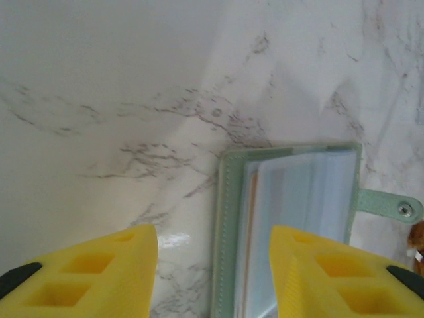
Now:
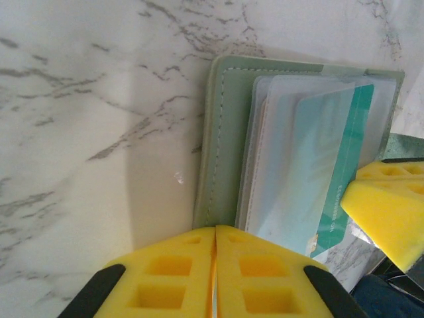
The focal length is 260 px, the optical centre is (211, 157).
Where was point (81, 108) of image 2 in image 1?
[184, 172]
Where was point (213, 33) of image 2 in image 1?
[243, 134]
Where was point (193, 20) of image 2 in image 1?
[233, 129]
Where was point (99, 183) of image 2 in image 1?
[186, 210]
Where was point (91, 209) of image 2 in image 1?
[180, 224]
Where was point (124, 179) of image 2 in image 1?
[196, 209]
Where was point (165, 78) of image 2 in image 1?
[219, 157]
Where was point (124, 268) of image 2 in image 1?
on the gripper
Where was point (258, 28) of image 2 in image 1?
[265, 128]
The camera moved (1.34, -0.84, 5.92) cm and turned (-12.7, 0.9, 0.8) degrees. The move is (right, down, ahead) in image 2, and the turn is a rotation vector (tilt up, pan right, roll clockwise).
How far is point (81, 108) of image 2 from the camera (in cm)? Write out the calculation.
Match in image 1: (184, 172)
Lens distortion: small
Without the rotation = (184, 172) rotated by (12.7, -0.9, -0.8) degrees = (179, 114)
Disparity in x = 179 − 81 = 98 px
Pixels from centre = 179 − 211 = -32 px
Depth = (focal length × move right − pixels from centre × move ahead) ÷ disparity = (260 × 1.34 − (-32) × 5.92) ÷ 98 = (348.4 − (-189.44)) ÷ 98 = 537.84 ÷ 98 = 5.5 cm
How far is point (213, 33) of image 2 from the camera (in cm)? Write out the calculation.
Match in image 1: (243, 134)
Lens distortion: small
Without the rotation = (243, 134) rotated by (12.7, -0.9, -0.8) degrees = (239, 73)
Disparity in y = 73 − 33 = 40 px
Pixels from centre = 73 − 157 = -84 px
Depth = (focal length × move down − pixels from centre × move ahead) ÷ disparity = (260 × (-0.84) − (-84) × 5.92) ÷ 40 = (-218.4 − (-497.28)) ÷ 40 = 278.88 ÷ 40 = 7.0 cm
